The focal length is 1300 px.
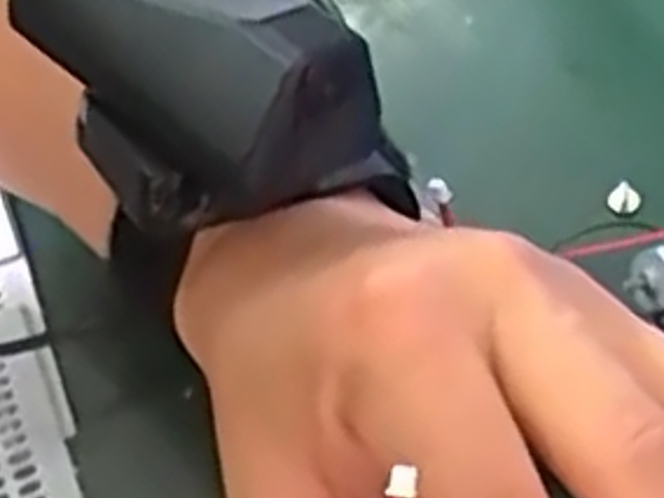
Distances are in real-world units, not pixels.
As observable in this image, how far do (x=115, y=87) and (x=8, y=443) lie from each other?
12.1 cm

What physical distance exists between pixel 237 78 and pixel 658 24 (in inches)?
7.88

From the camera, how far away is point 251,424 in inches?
8.65

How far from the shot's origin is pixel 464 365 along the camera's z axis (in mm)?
192

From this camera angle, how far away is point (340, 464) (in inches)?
8.27

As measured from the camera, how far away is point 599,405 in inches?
7.46

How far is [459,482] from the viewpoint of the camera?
185 mm

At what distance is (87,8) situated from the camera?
23.9 centimetres

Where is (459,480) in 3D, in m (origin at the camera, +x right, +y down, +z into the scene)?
(0.018, 0.033, 0.184)

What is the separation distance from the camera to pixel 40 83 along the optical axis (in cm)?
29.9

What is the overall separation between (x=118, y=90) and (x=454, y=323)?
8.1cm

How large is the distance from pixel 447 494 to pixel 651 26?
234 mm

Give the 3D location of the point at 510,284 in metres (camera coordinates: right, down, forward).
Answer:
(0.028, 0.006, 0.205)

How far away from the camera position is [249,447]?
0.722 feet

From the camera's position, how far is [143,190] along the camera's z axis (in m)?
0.24

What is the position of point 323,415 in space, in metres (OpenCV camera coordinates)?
(-0.001, 0.026, 0.204)
